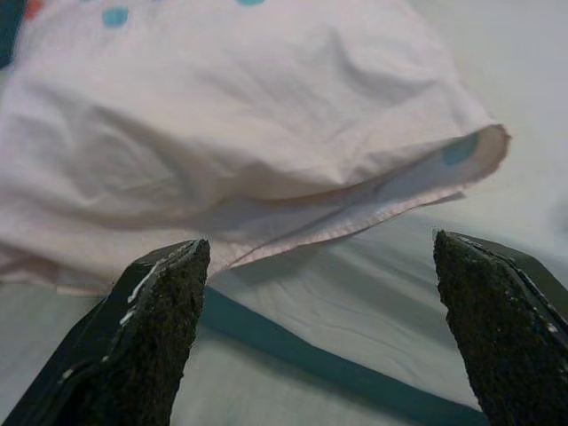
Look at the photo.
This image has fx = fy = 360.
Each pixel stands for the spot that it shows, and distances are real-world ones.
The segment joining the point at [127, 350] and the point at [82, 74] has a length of 21.3 centimeters.
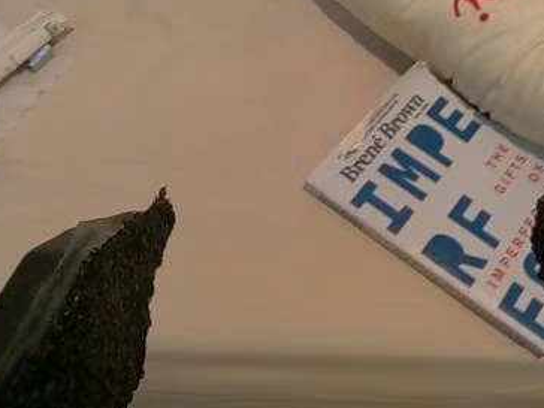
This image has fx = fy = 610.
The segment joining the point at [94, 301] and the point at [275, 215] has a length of 36.5 centimeters.
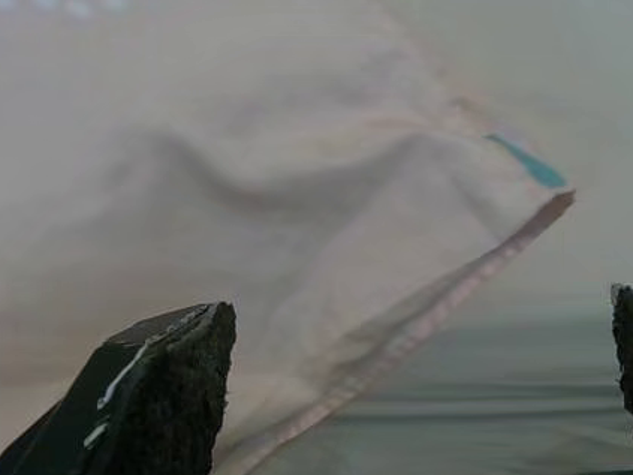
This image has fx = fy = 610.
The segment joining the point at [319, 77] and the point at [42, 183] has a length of 8.7 centimeters.
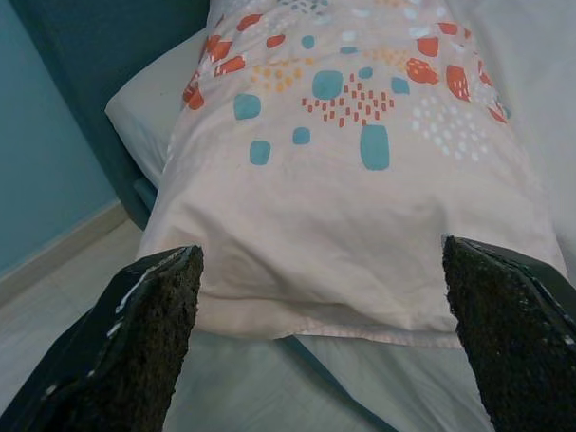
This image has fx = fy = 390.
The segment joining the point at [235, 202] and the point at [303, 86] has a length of 11.8 centimeters.
